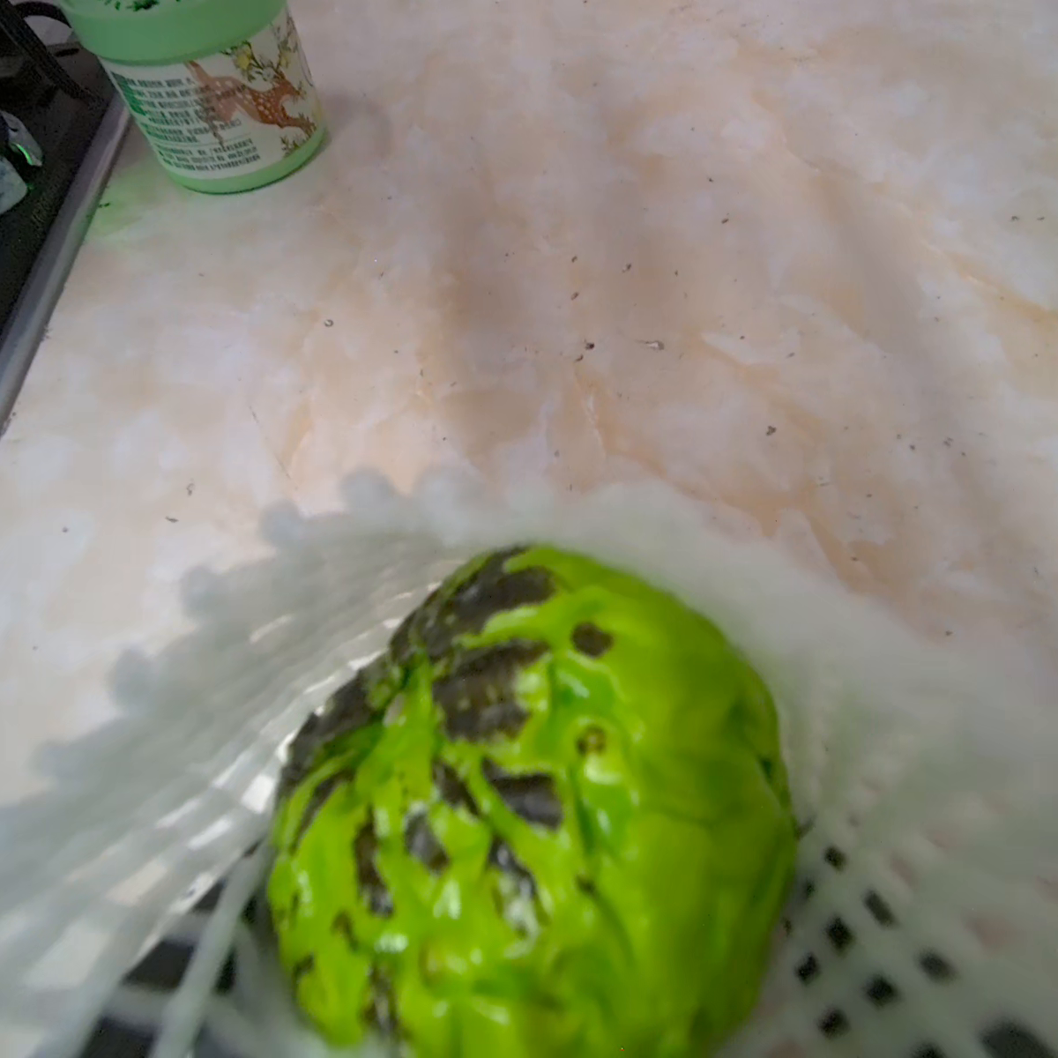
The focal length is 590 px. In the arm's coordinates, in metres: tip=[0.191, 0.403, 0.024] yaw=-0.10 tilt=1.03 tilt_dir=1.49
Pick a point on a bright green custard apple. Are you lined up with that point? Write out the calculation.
Bright green custard apple: at (534, 835)
Spot straight below the gripper: (535, 858)
Offset right in the image: about 0.001 m
Offset up in the image: about 0.000 m
Image right, in the arm's axes = (cos(yaw), sin(yaw)) = (cos(-0.10), sin(-0.10)) = (0.995, -0.100)
Image up, in the arm's axes = (-sin(yaw), cos(yaw)) = (0.100, 0.995)
Move = offset right * image right + offset up * image up = 0.001 * (0.995, -0.100) + 0.000 * (0.100, 0.995) = (0.001, 0.000) m
Goal = tip + move = (0.191, 0.403) + (0.001, 0.000) = (0.192, 0.403) m
Distance to move = sqrt(0.001^2 + 0.000^2) = 0.001 m
Lined up (within 0.02 m)? 0.001 < 0.02, so yes
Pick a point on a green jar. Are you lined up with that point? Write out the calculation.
Green jar: at (204, 63)
Spot straight below the gripper: (535, 858)
Offset right in the image: about -0.103 m
Offset up in the image: about 0.200 m
Image right, in the arm's axes = (cos(yaw), sin(yaw)) = (cos(-0.10), sin(-0.10)) = (0.995, -0.100)
Image up, in the arm's axes = (-sin(yaw), cos(yaw)) = (0.100, 0.995)
Move = offset right * image right + offset up * image up = -0.103 * (0.995, -0.100) + 0.200 * (0.100, 0.995) = (-0.082, 0.209) m
Goal = tip + move = (0.191, 0.403) + (-0.082, 0.209) = (0.109, 0.612) m
Distance to move = sqrt((-0.082)^2 + 0.209^2) = 0.225 m
Lined up (within 0.02 m)? 0.225 >= 0.02, so no
